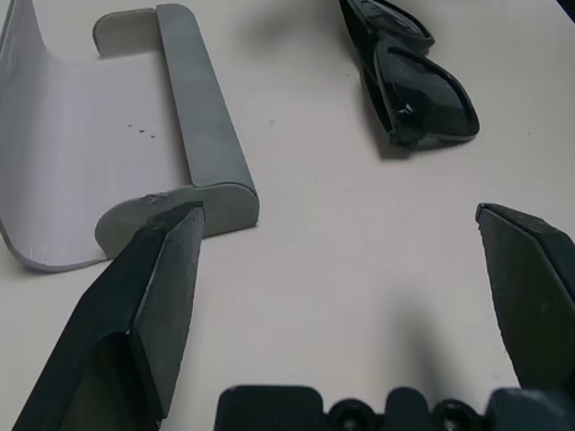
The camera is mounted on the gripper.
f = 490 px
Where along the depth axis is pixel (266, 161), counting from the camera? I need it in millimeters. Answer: Maybe 212 millimeters.
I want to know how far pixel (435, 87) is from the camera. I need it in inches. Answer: Depth: 8.8 inches.
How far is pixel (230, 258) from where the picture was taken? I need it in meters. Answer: I'd estimate 0.176 meters.
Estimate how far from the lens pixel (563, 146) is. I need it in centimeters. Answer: 21.1 centimeters or so.
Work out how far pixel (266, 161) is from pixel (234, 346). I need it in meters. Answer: Roughly 0.087 meters.
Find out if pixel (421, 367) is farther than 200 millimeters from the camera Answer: nope
